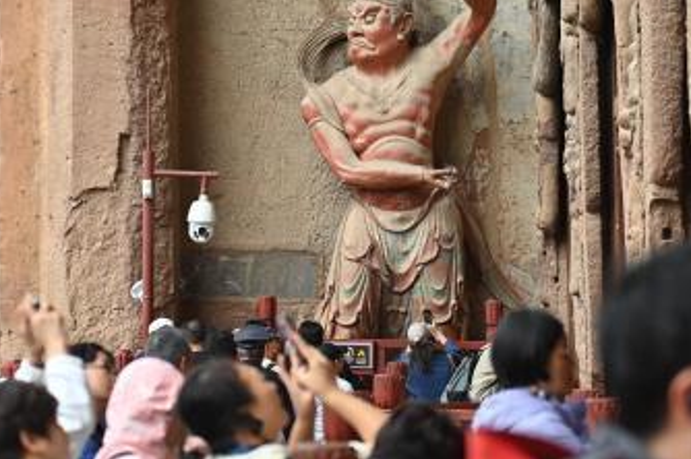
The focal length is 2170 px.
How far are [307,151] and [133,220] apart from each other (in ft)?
5.32

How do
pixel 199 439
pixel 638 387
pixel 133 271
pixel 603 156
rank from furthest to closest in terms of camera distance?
pixel 133 271, pixel 603 156, pixel 199 439, pixel 638 387

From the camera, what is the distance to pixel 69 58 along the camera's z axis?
1581cm

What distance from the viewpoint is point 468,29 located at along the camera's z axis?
633 inches

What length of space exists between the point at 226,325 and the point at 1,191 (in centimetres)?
200

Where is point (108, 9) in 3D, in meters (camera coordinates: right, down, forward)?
(-1.73, -1.61, 15.79)

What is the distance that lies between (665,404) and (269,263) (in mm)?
14263

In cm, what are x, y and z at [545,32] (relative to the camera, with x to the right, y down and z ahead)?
(143, -142, 1566)

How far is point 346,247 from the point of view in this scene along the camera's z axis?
15.8m

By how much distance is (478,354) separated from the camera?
1340cm

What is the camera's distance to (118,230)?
1580 cm

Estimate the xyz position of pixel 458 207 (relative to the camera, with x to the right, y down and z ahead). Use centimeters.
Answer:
(84, -16, 1618)

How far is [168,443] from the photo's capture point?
584cm

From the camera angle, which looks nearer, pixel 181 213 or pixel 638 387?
pixel 638 387

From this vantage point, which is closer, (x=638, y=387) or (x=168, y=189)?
(x=638, y=387)

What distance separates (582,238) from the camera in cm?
1313

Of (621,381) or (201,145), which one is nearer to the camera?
(621,381)

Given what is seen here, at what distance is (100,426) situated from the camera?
276 inches

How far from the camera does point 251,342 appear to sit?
11129mm

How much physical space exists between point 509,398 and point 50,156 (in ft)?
37.1

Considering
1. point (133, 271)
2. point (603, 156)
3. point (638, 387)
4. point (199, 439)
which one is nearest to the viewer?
point (638, 387)

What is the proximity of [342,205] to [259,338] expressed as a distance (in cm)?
545

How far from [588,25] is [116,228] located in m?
4.47
